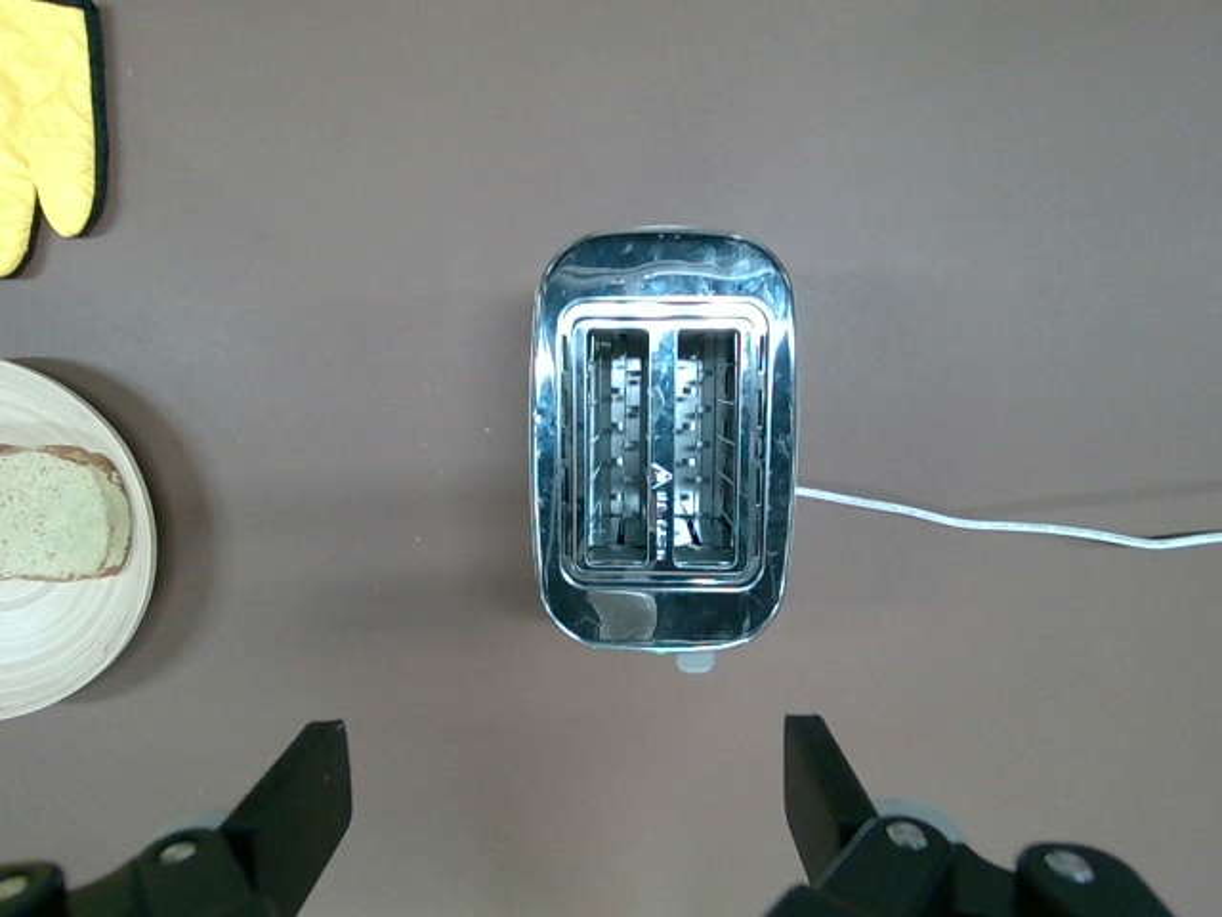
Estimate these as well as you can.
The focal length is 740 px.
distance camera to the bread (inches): 23.3
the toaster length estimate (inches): 9.7
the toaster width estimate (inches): 6.0
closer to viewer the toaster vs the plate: toaster
